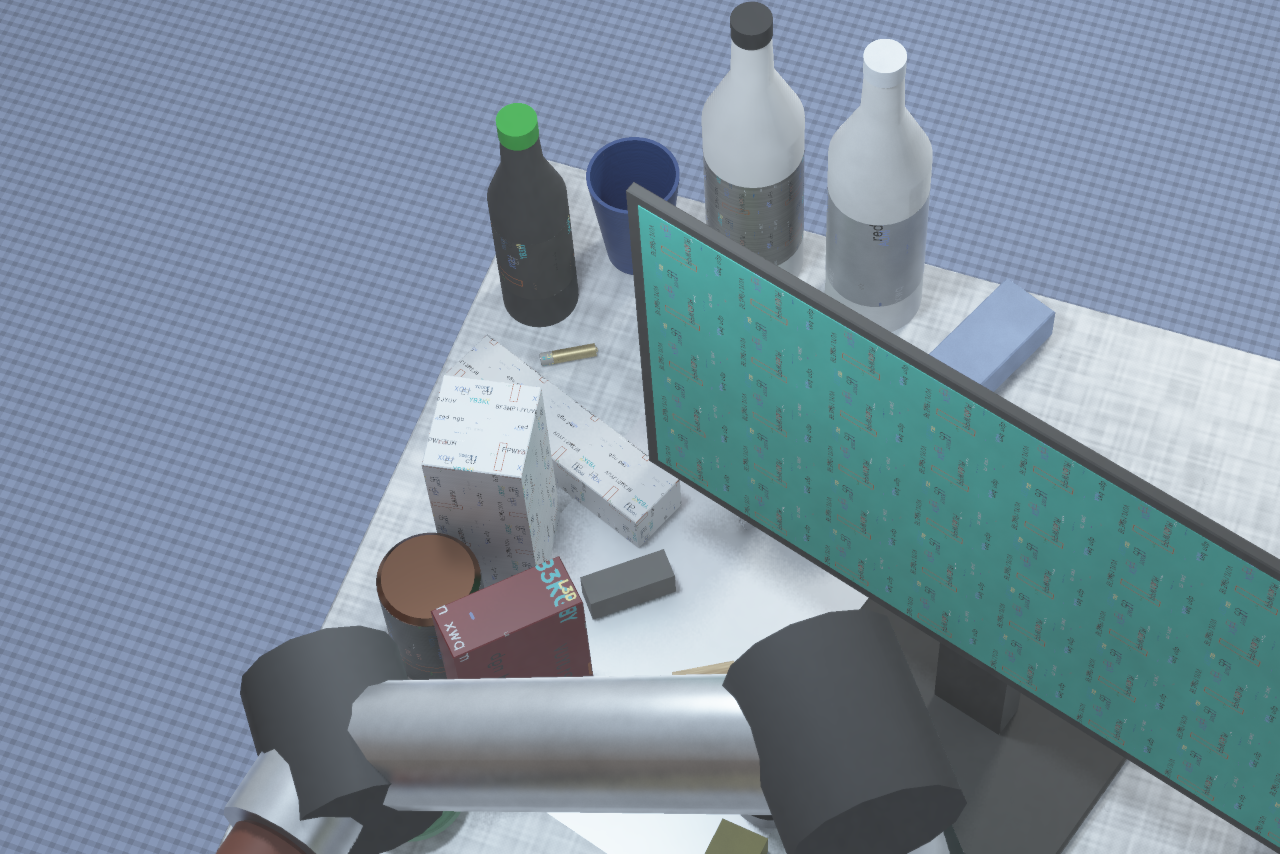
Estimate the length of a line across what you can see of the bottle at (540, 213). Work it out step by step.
Actual size ≈ 5.8 cm
Edges: (490, 219), (568, 210)
Size in the image = √((568 − 490)² + (219 − 210)²) = 79 px
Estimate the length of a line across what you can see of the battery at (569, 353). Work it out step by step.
Actual size ≈ 4.5 cm
Edges: (540, 359), (597, 349)
Size in the image = √((597 − 540)² + (359 − 349)²) = 58 px
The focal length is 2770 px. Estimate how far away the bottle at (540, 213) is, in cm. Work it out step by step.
Depth = focal length × actual size / size in the image = 2770 × 5.8 / 79 = 203.4 cm
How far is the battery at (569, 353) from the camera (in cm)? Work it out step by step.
Depth = focal length × actual size / size in the image = 2770 × 4.5 / 58 = 214.9 cm
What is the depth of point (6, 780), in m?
2.843
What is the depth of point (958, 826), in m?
1.938
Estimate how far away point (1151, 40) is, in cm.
325.6
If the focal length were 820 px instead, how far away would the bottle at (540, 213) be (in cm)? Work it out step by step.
Depth = focal length × actual size / size in the image = 820 × 5.8 / 79 = 60.2 cm
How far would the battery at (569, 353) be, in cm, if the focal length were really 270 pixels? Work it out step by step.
Depth = focal length × actual size / size in the image = 270 × 4.5 / 58 = 20.9 cm
